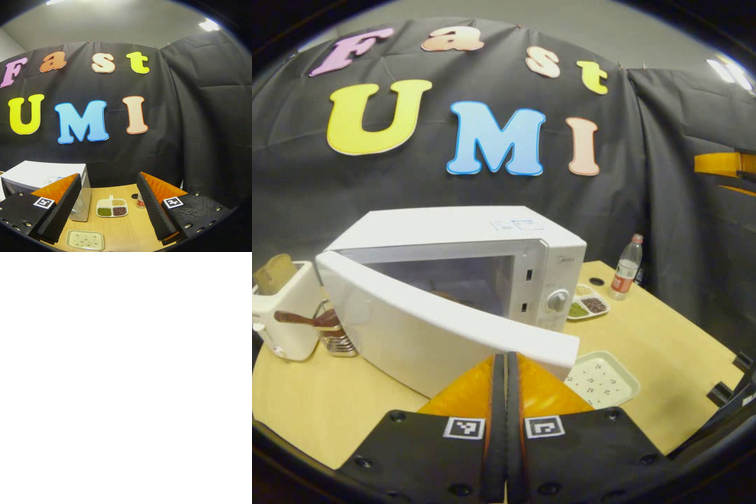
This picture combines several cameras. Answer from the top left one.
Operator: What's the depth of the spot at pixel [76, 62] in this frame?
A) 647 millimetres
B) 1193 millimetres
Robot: A)
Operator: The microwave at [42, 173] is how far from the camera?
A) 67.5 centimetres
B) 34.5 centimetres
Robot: B)
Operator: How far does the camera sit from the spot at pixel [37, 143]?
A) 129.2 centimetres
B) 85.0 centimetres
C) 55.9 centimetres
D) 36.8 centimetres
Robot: C)
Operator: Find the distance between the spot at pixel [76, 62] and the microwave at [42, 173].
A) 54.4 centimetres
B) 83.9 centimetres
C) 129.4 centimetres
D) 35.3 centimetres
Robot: B)
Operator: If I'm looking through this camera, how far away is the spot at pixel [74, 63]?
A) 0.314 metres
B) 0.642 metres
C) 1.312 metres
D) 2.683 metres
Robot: B)
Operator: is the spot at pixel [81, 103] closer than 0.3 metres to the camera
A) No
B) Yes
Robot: A)
